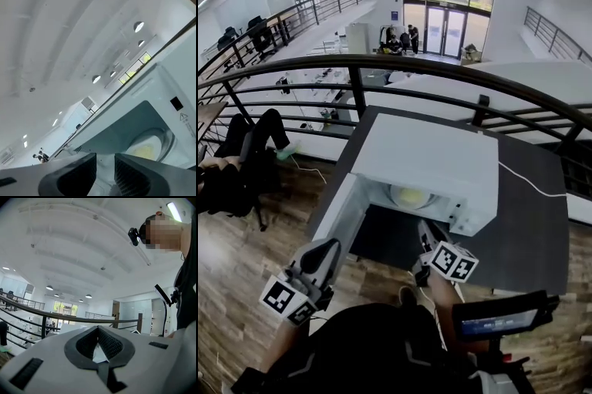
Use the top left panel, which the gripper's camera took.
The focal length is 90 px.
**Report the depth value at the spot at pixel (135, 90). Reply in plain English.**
Its depth is about 0.134 m.

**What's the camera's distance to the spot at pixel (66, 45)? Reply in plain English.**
3.491 m.

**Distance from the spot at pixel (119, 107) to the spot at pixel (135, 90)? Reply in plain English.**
Just about 0.041 m.

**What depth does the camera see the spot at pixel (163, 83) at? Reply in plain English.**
I'd estimate 0.112 m.

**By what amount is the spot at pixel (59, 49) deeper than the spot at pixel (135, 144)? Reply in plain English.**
Roughly 3.076 m farther from the camera.

